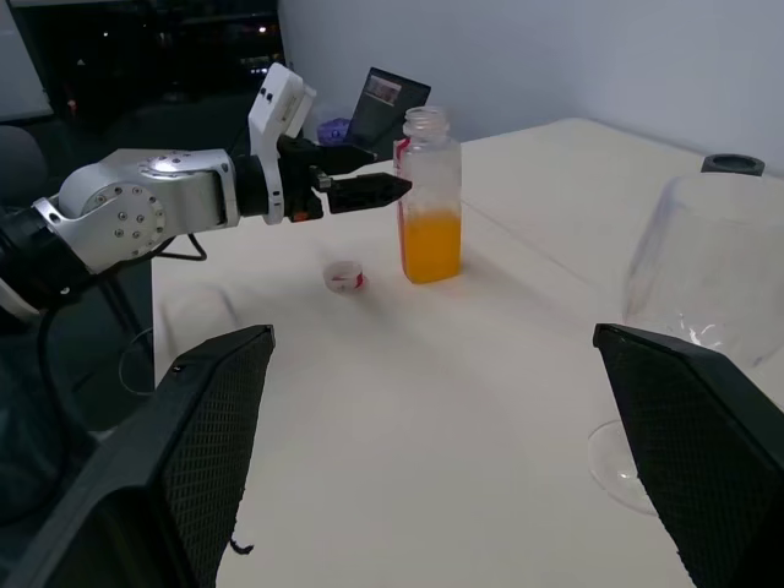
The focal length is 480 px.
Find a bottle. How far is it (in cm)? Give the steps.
Position in the image: (429, 162)
Endpoints: (425, 107), (434, 280)
Size in pixels = √((434 − 425)² + (280 − 107)²) = 173 px
True size ≈ 15.8 cm
Distance from the camera = focal length × true size / size in pixels = 480 × 15.8 / 173 = 43.8 cm
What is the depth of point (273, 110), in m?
0.349
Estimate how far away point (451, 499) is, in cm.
28.2
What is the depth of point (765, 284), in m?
0.190
